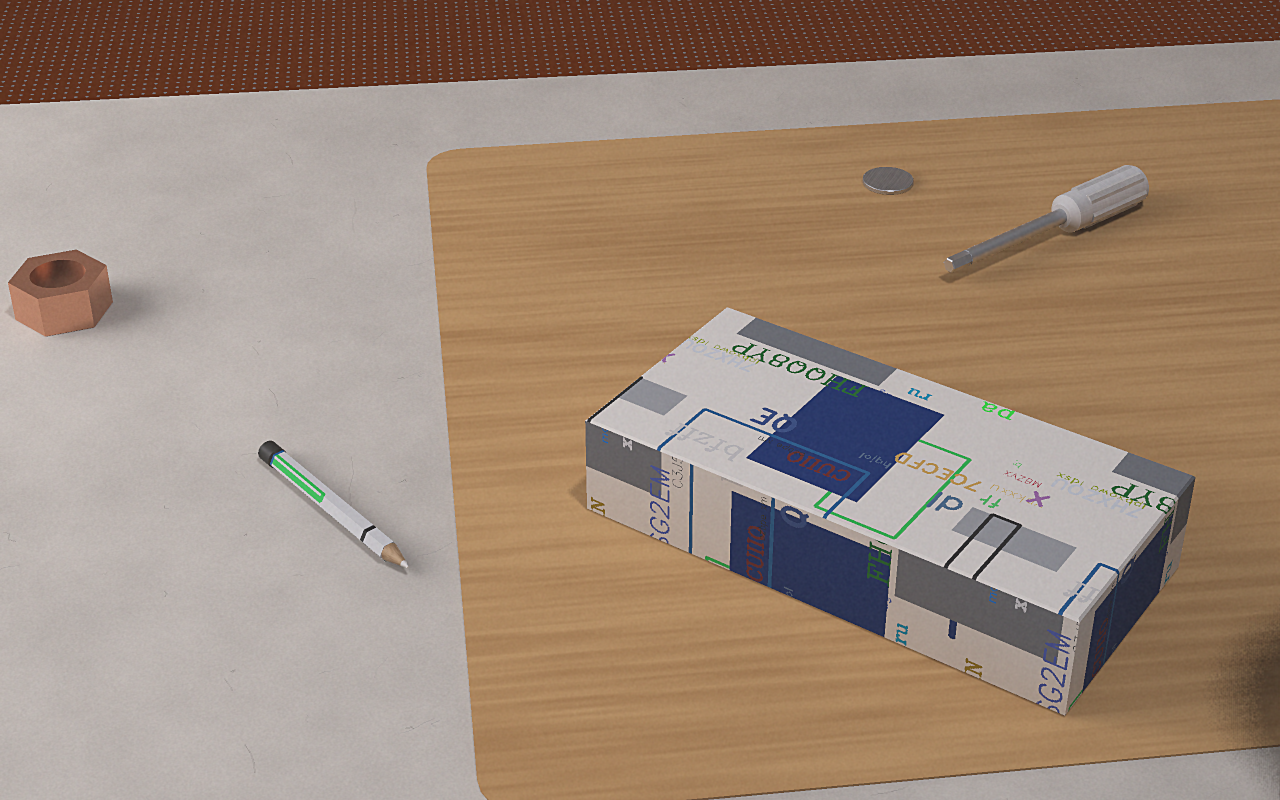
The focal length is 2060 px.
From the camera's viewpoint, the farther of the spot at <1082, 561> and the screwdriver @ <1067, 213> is the screwdriver @ <1067, 213>.
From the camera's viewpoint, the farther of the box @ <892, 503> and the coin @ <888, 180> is the coin.
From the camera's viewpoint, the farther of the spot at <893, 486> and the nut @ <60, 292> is the nut @ <60, 292>.
